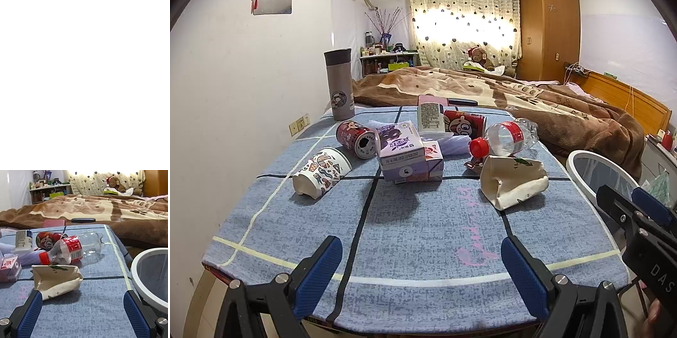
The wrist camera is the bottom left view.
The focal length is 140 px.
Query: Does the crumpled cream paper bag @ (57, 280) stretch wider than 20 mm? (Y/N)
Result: Y
